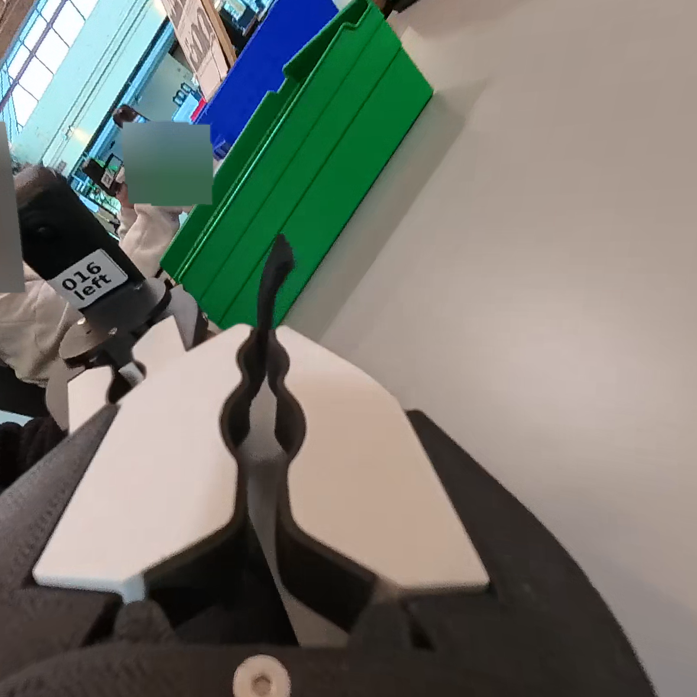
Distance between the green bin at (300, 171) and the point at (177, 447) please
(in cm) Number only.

36.1

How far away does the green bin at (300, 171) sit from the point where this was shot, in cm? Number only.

40.2

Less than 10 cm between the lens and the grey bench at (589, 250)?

No

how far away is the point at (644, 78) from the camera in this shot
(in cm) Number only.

26.2

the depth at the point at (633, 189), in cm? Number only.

22.7

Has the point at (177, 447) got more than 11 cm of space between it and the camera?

No

